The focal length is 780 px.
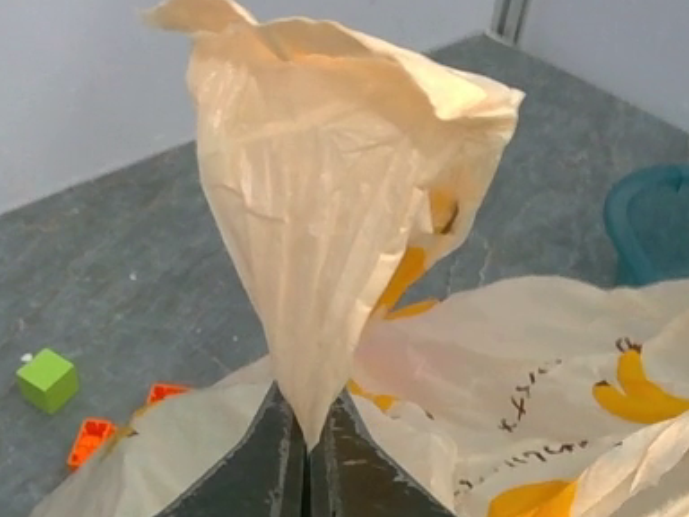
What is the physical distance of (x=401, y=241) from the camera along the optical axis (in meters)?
0.103

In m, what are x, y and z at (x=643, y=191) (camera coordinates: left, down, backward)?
(-0.209, -0.047, -0.553)

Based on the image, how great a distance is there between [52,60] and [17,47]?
2.9cm

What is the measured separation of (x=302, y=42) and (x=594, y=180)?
2.116 ft

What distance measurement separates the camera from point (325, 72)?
0.340 ft

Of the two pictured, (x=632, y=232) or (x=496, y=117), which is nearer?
(x=496, y=117)

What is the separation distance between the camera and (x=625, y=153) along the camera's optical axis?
744mm

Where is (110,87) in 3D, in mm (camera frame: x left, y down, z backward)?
(186, -135, -617)

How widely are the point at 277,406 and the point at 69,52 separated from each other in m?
0.526

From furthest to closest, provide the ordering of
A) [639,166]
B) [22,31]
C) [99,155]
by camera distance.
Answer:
[639,166]
[99,155]
[22,31]

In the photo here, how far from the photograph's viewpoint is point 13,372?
1.599 feet

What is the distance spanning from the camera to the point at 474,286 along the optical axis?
0.586 m

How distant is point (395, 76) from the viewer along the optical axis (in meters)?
0.103

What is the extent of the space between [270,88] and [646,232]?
1.754ft

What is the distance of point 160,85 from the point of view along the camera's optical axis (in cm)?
65.0

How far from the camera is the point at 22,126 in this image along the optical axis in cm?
58.2

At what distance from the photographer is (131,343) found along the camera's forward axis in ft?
1.685

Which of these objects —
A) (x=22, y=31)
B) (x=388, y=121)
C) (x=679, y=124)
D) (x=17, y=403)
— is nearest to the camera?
(x=388, y=121)

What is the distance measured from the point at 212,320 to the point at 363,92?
44.7cm

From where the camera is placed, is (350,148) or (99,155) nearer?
(350,148)

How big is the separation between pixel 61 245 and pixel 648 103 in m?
0.625

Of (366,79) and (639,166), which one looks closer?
(366,79)

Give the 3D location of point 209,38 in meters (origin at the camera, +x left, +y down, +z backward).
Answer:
(0.018, -0.029, -0.106)
